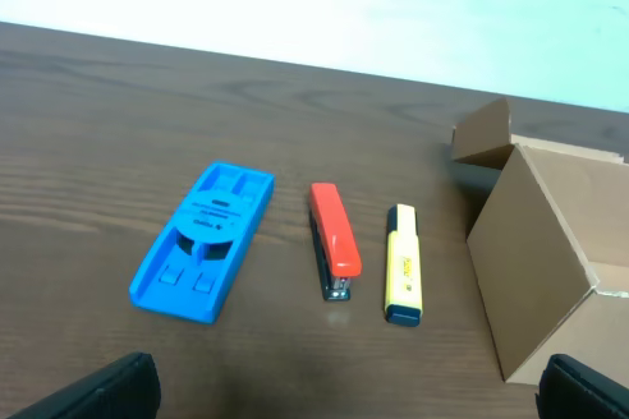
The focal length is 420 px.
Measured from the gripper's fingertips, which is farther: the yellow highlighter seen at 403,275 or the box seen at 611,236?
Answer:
the box
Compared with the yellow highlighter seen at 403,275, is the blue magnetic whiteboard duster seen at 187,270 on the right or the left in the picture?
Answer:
left
